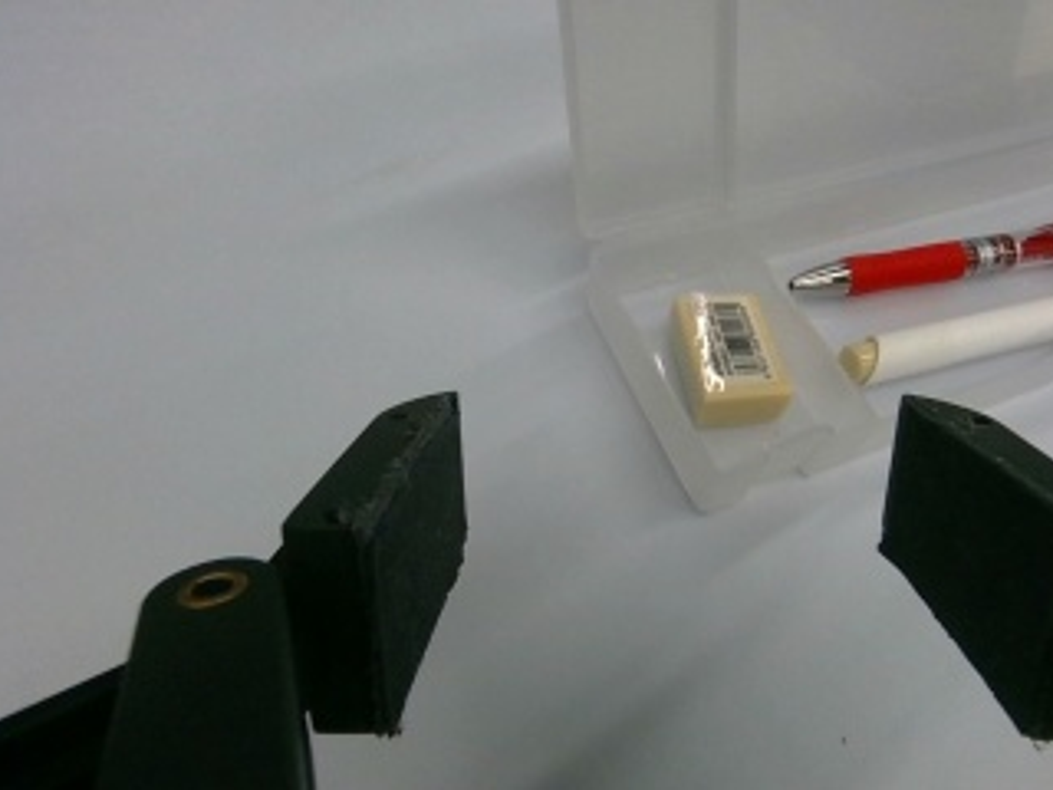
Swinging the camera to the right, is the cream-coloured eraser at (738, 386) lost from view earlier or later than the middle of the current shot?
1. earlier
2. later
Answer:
2
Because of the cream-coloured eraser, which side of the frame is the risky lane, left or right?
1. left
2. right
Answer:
2
